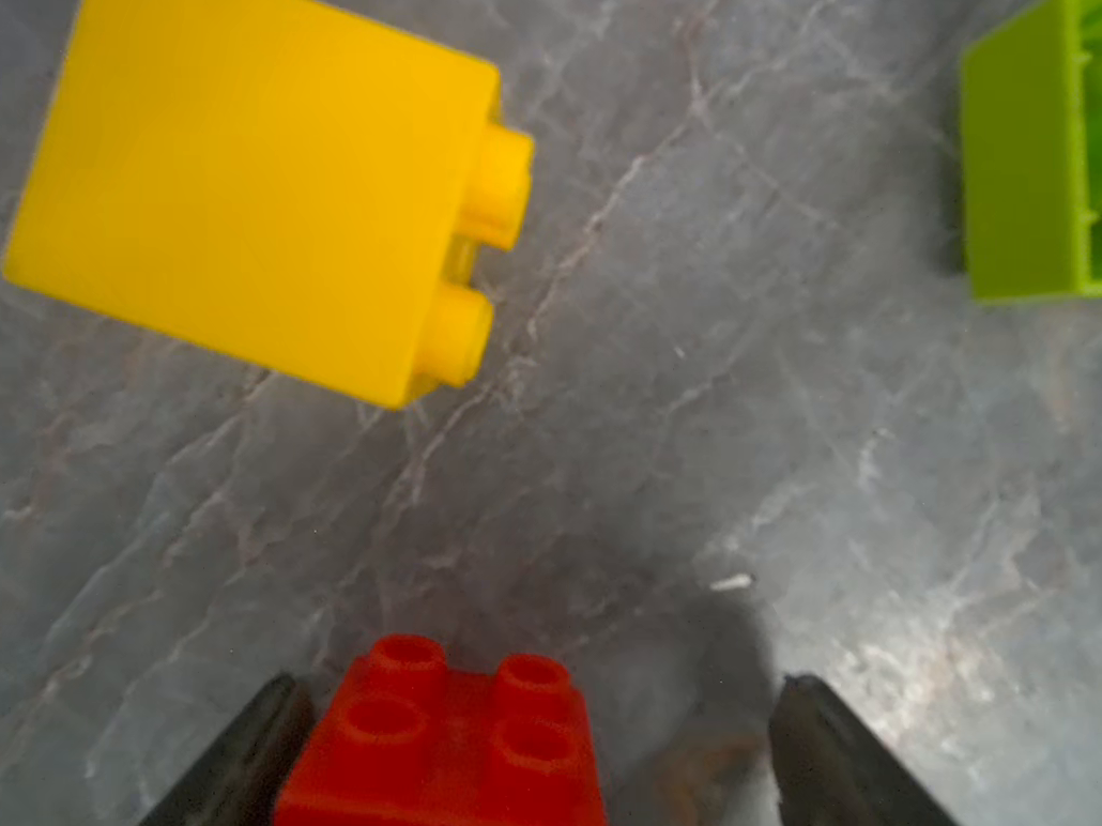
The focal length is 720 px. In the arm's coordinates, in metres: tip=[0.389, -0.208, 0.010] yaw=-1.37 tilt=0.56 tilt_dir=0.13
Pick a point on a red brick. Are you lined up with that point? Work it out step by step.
Red brick: at (434, 810)
Going straight down, the gripper lands at: (544, 741)
Gap right in the picture: about -0.011 m
Gap up in the picture: about 0.006 m (as if seen from straight overhead; perspective puts the point's pixel below the landing spot)
Picture right, in the arm's axes = (cos(yaw), sin(yaw)) = (cos(-1.37), sin(-1.37)) = (0.199, -0.980)
Picture up, in the arm's axes = (-sin(yaw), cos(yaw)) = (0.980, 0.199)
Move = gap right * picture right + gap up * picture up = -0.011 * (0.199, -0.980) + 0.006 * (0.980, 0.199) = (0.004, 0.012) m
New position = tip + move = (0.389, -0.208) + (0.004, 0.012) = (0.393, -0.196) m
Distance to move = sqrt(0.004^2 + 0.012^2) = 0.013 m
Lined up (within 0.02 m)? 0.013 < 0.02, so yes
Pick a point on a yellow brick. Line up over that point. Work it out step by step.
Yellow brick: at (258, 168)
Going straight down, the gripper lands at: (544, 741)
Gap right in the picture: about -0.028 m
Gap up in the picture: about 0.063 m
Picture right, in the arm's axes = (cos(yaw), sin(yaw)) = (cos(-1.37), sin(-1.37)) = (0.199, -0.980)
Picture up, in the arm's axes = (-sin(yaw), cos(yaw)) = (0.980, 0.199)
Move = gap right * picture right + gap up * picture up = -0.028 * (0.199, -0.980) + 0.063 * (0.980, 0.199) = (0.056, 0.040) m
New position = tip + move = (0.389, -0.208) + (0.056, 0.040) = (0.445, -0.168) m
Distance to move = sqrt(0.056^2 + 0.040^2) = 0.069 m
Lined up before moving (within 0.02 m)? 0.069 >= 0.02, so no
